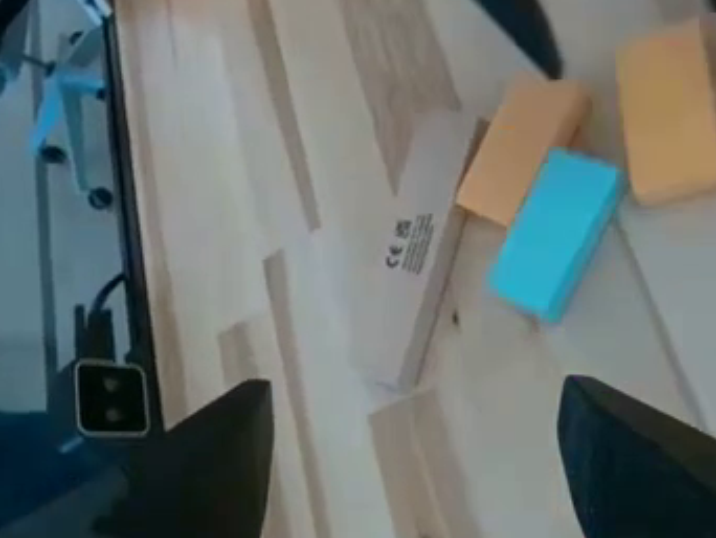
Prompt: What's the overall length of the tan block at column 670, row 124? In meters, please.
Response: Estimated 0.062 meters.

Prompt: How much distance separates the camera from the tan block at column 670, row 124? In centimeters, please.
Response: Close to 23.8 centimeters.

